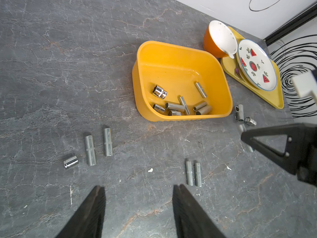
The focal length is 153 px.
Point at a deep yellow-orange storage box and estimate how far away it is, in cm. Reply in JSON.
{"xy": [169, 61], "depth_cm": 39.4}
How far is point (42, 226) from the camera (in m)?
0.22
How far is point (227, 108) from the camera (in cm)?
37.3
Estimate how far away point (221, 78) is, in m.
0.39
